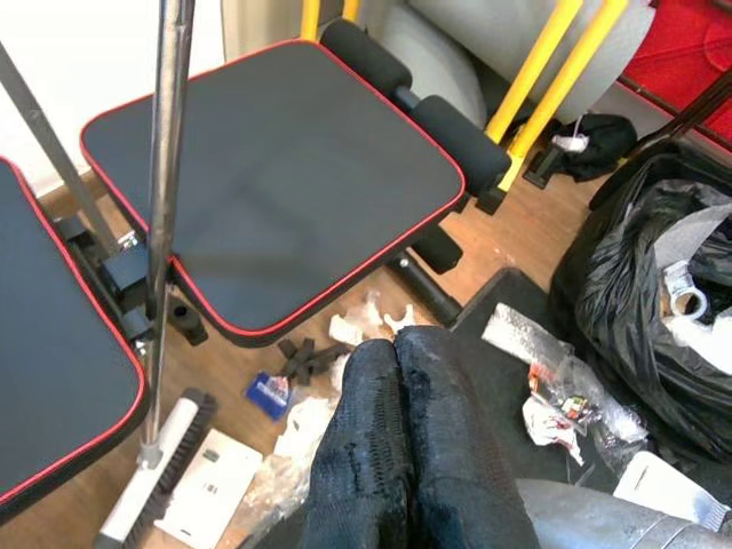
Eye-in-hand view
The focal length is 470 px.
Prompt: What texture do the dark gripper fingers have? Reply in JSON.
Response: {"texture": "ribbed"}

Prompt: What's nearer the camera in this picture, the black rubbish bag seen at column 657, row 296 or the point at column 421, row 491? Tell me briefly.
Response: It's the point at column 421, row 491.

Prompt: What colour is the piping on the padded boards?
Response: The piping is red.

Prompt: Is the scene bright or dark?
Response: The scene is brightly lit.

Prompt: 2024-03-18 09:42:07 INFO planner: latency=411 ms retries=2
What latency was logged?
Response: 411 ms

